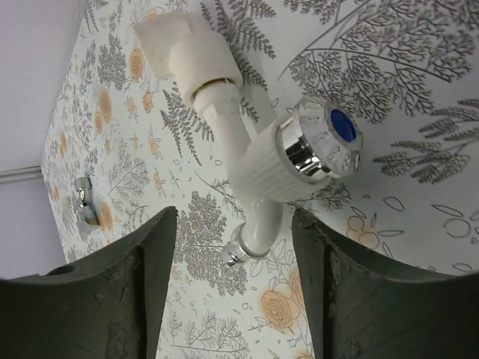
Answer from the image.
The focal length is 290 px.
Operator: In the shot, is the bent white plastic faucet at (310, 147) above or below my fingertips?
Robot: Above.
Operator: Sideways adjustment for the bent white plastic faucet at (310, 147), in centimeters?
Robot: 3.0 centimeters right.
